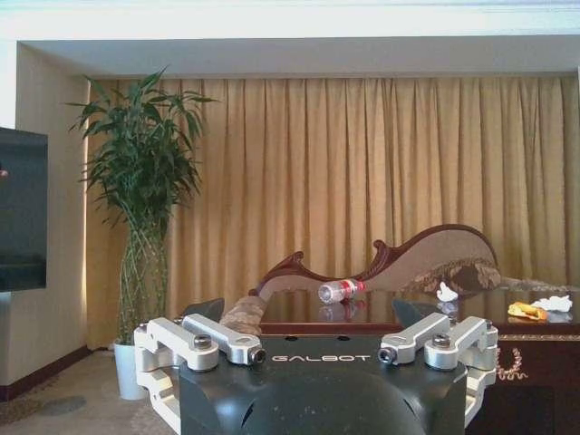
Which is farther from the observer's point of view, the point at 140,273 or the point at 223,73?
the point at 223,73

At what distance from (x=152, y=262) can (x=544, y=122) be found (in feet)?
11.117

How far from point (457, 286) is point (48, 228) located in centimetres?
277.6

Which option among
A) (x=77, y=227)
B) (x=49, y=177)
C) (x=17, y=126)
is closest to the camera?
(x=17, y=126)

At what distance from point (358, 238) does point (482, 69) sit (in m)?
1.644

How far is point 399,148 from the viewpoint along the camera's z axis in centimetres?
303.9

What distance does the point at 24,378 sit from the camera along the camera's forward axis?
2300mm

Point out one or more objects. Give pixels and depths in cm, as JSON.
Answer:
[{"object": "bottle", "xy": [340, 290], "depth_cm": 109.3}]

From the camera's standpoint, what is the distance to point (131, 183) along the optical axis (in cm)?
221.2

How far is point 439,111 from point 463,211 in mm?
890

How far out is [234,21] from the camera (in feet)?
7.349

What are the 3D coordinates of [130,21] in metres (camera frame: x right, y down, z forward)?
(-1.031, -1.279, 2.256)

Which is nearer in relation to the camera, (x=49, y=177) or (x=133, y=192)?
(x=133, y=192)

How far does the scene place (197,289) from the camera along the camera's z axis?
9.705 ft

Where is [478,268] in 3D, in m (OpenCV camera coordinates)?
(1.138, 0.286, 2.153)

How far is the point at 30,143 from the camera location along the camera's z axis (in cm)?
213.5

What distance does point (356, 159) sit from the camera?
2.992 meters

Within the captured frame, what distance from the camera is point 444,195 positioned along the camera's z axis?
3034 mm
